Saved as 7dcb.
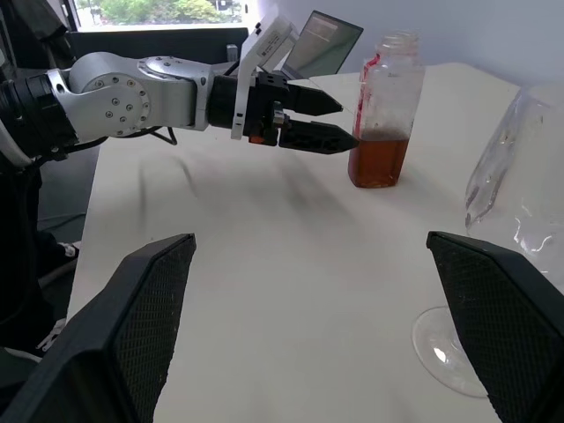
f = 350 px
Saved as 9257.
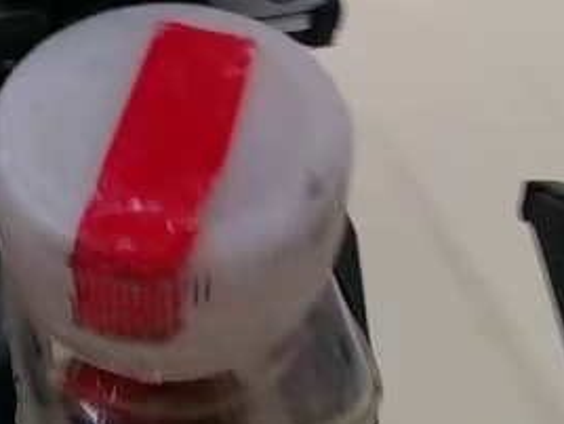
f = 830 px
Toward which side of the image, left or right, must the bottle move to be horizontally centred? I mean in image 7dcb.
Left
